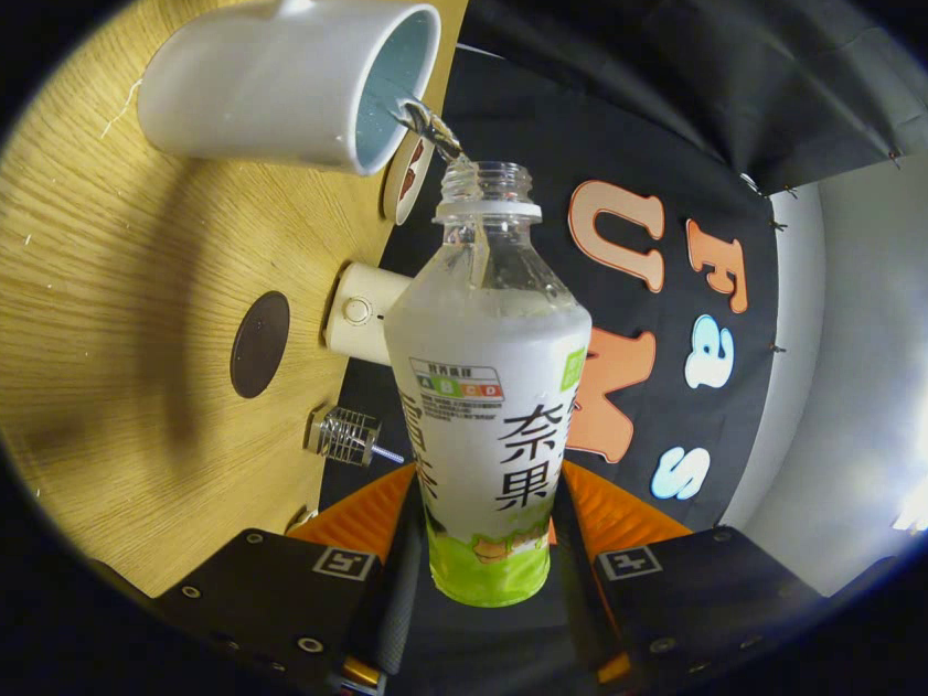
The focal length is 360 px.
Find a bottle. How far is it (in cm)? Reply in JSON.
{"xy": [489, 322], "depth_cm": 7.9}
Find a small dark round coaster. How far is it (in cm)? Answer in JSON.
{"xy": [258, 346], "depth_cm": 25.0}
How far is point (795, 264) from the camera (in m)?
1.326
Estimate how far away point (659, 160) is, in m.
0.964
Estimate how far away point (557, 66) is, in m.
0.795
